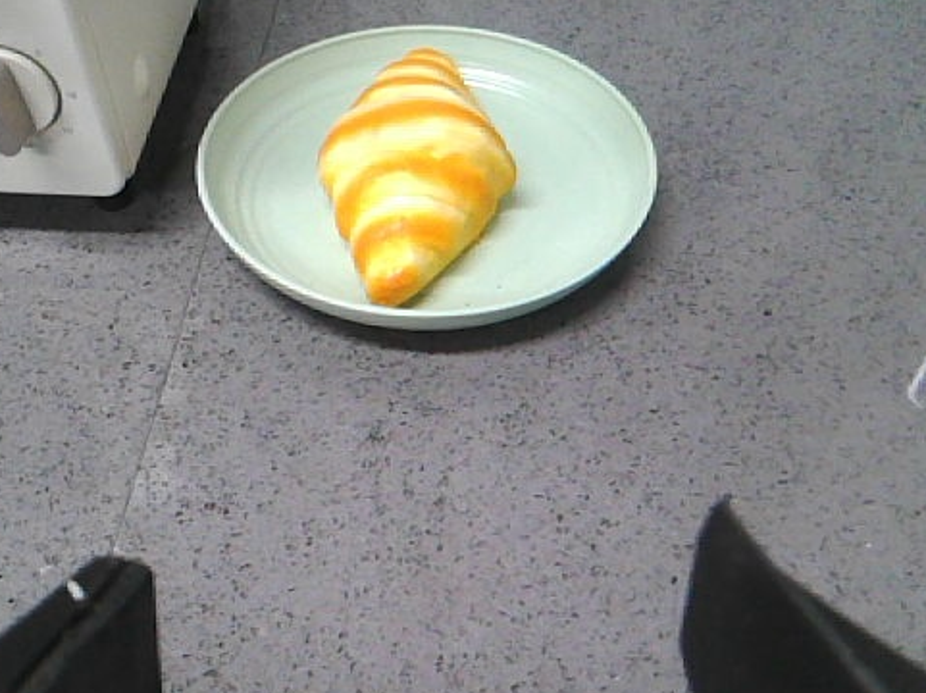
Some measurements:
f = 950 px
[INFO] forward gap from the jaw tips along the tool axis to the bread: 28.1 cm
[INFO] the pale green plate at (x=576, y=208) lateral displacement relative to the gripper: right by 7.4 cm
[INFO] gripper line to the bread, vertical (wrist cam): up by 0.9 cm
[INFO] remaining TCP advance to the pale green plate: 31.6 cm
